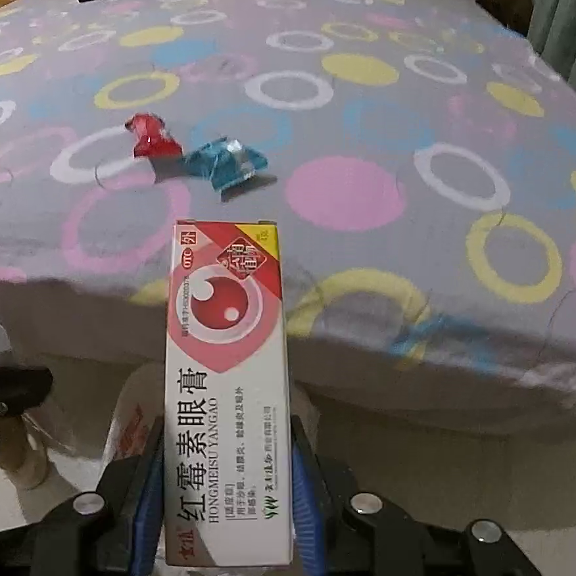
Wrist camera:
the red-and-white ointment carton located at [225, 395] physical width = 33 mm.
